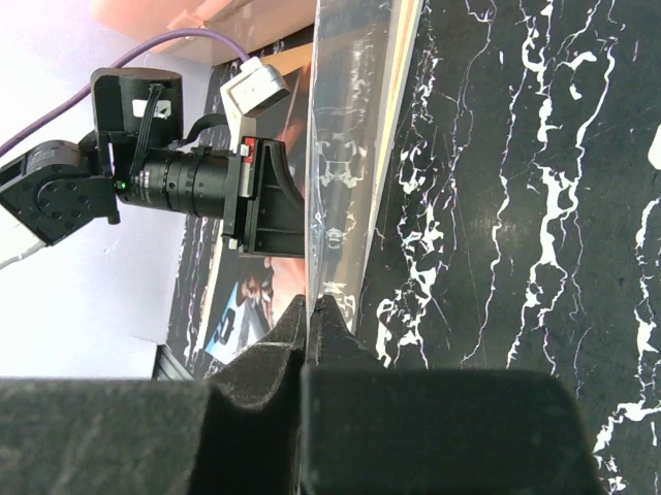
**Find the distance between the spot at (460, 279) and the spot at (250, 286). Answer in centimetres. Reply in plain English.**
The real-world distance between the spot at (460, 279) and the spot at (250, 286) is approximately 32.9 centimetres.

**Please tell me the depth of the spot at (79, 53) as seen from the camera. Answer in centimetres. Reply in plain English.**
The spot at (79, 53) appears at a camera distance of 72.9 centimetres.

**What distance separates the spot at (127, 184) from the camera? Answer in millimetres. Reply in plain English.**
Measured from the camera, the spot at (127, 184) is 377 millimetres away.

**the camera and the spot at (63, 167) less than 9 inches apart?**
nope

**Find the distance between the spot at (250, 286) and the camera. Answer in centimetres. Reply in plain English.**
In camera coordinates, the spot at (250, 286) has a depth of 58.8 centimetres.

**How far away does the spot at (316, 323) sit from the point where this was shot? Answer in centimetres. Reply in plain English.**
The spot at (316, 323) lies at roughly 11.3 centimetres from the camera.

